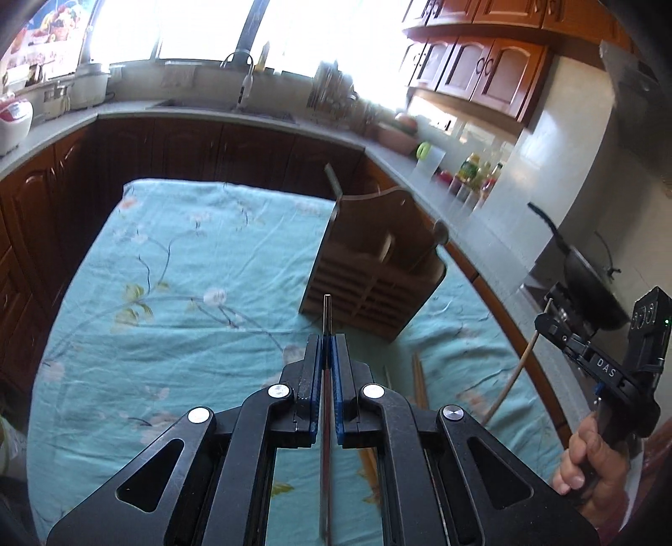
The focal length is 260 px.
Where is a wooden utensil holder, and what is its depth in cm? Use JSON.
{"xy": [370, 269], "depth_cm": 28.5}
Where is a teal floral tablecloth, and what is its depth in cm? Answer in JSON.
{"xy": [177, 269], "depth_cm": 32.0}
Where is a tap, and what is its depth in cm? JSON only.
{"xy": [246, 84], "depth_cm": 116.2}
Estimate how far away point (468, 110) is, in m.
1.037
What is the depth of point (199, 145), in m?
1.015
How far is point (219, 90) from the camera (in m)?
1.223
